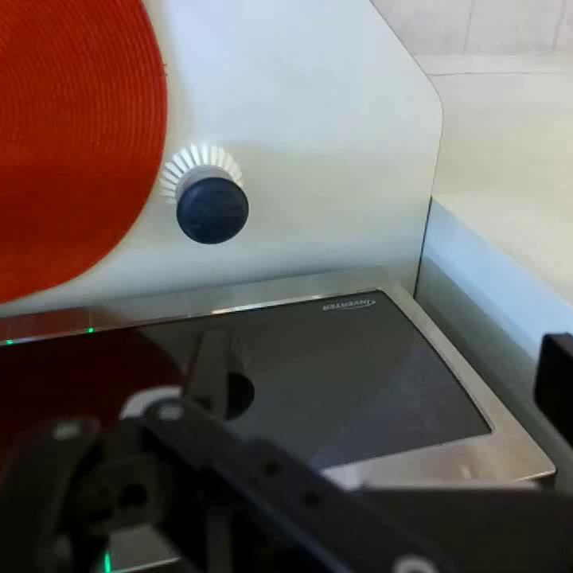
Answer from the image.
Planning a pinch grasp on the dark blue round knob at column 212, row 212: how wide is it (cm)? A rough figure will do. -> Close to 6 centimetres.
